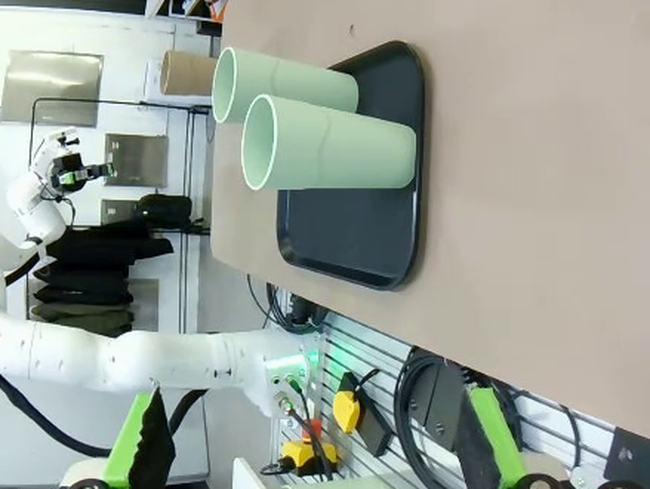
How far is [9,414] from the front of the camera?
3643 mm

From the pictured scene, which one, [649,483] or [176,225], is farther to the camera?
[176,225]

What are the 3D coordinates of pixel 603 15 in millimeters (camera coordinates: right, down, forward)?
(202, -165, 328)

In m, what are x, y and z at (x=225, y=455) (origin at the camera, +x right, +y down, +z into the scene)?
(-0.772, 1.664, 3.959)

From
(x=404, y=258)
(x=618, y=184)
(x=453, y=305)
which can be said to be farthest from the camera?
(x=404, y=258)

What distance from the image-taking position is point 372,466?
2.785 ft

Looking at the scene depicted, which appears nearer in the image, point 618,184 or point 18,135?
point 618,184

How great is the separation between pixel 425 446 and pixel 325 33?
1.973 ft

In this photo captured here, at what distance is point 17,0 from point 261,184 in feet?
14.102

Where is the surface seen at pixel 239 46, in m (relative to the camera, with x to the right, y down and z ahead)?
(-0.173, -0.405, 1.039)

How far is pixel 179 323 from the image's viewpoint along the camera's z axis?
439.3 cm

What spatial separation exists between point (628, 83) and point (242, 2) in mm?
899

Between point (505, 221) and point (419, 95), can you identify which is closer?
point (505, 221)

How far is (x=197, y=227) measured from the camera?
4210mm

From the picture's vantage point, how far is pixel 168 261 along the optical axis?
4289mm

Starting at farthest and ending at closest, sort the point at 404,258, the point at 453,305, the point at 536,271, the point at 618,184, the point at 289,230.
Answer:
1. the point at 289,230
2. the point at 404,258
3. the point at 453,305
4. the point at 536,271
5. the point at 618,184

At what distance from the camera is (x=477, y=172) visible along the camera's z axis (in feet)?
1.482

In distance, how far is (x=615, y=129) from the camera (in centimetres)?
32.8

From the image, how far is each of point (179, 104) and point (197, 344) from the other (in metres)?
3.559

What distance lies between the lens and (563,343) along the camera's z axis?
14.38 inches

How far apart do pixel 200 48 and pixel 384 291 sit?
13.743 ft

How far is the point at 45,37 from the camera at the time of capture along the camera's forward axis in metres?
3.636

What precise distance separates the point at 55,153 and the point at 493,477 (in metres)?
1.217
